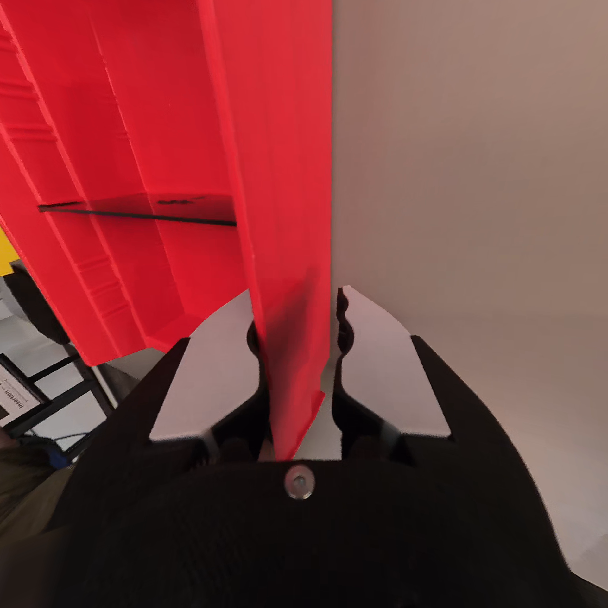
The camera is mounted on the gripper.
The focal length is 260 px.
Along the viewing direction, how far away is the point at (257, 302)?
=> 0.097m
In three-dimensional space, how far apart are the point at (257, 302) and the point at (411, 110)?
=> 0.123m
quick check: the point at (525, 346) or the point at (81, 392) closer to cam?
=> the point at (525, 346)
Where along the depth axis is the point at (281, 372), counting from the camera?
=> 0.125m
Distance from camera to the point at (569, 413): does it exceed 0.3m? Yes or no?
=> no
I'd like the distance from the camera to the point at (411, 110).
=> 0.127m
